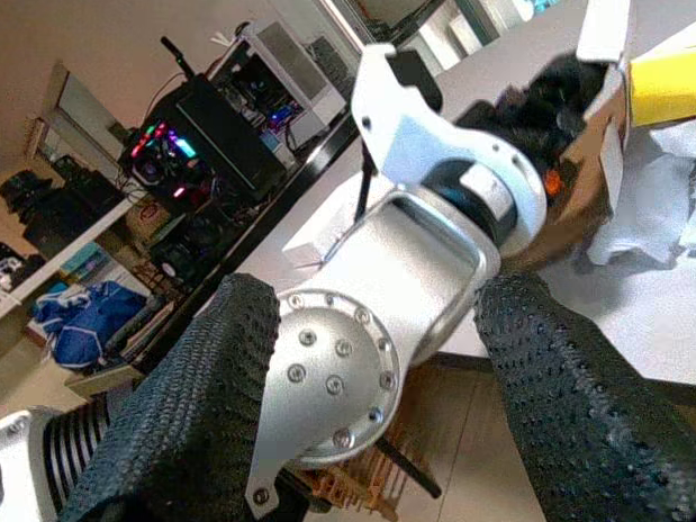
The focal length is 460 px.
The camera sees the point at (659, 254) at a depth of 20.8 cm.
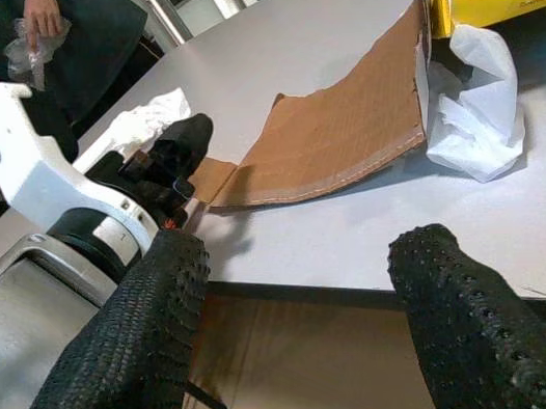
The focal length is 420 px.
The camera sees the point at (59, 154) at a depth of 20.8 cm.
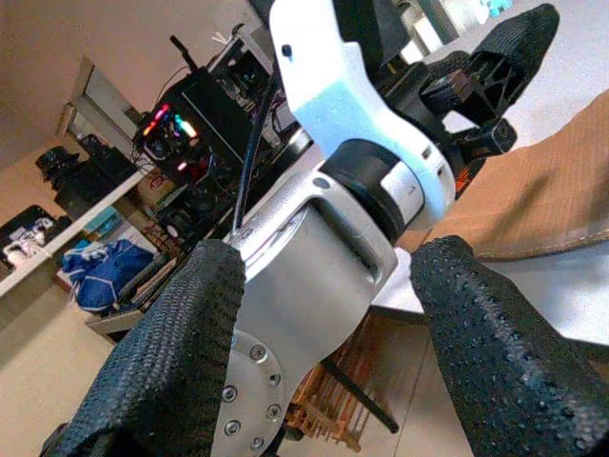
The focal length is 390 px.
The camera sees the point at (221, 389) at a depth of 7.5 cm.
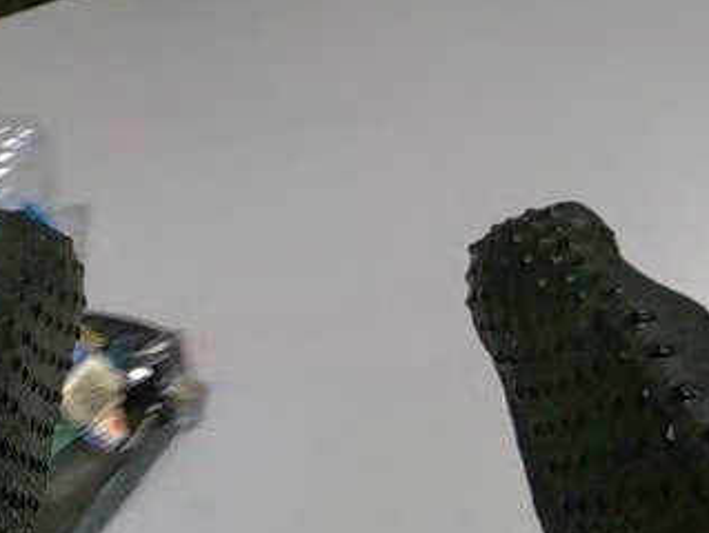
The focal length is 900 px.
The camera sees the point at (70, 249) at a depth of 9.8 cm.
